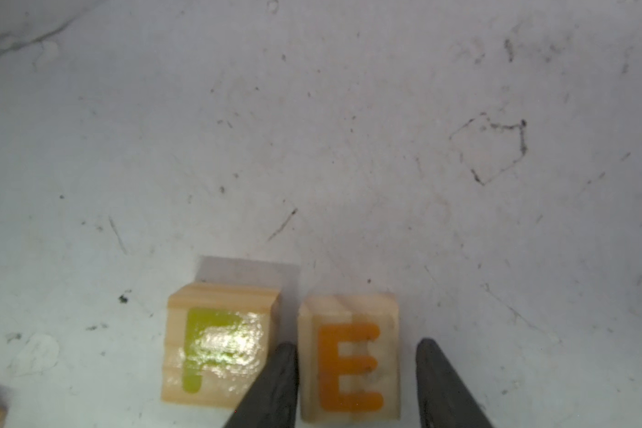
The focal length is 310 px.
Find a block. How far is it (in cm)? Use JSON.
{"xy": [348, 327], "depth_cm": 8.8}
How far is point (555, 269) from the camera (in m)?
0.103
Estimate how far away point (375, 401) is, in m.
0.088
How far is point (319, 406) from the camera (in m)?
0.088
